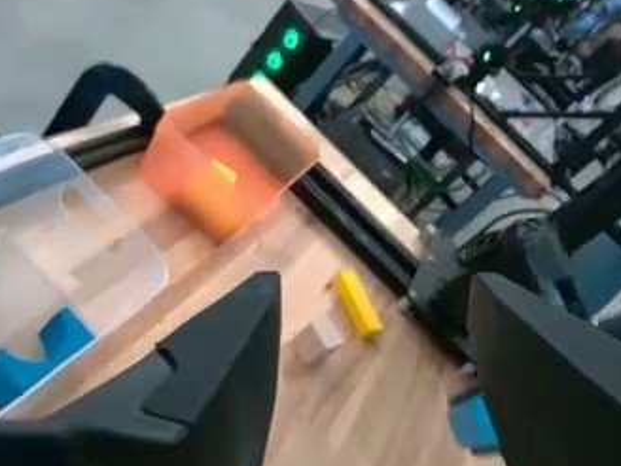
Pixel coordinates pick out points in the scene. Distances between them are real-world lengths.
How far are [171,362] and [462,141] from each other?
5.419 ft

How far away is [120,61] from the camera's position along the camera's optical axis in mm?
2377

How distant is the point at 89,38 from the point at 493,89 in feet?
5.035

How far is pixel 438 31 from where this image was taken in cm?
184.0

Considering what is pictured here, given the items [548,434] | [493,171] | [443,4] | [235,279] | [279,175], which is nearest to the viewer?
[548,434]

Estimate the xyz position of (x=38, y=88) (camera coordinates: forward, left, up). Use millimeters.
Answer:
(1976, 877, 469)

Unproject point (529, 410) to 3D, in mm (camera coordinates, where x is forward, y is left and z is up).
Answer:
(84, -30, -24)

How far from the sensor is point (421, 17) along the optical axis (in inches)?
73.11

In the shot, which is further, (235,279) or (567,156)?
(567,156)

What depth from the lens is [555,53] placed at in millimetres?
2596

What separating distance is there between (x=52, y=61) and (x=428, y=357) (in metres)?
1.894

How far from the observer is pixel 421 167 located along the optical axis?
2823 millimetres

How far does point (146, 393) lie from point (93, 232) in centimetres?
45.9

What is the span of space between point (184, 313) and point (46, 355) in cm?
12.4

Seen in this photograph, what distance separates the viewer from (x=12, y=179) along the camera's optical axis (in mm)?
429

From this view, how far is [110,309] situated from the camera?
46.1cm

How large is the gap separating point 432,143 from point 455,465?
98.30 inches

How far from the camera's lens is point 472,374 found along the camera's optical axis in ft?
2.398

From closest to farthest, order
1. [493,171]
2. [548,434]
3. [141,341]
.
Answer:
[548,434] → [141,341] → [493,171]

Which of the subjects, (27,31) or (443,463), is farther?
(27,31)

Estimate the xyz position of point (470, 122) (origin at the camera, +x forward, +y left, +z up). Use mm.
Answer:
(1616, -428, 297)

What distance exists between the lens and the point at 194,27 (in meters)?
3.007

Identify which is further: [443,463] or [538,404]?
[443,463]
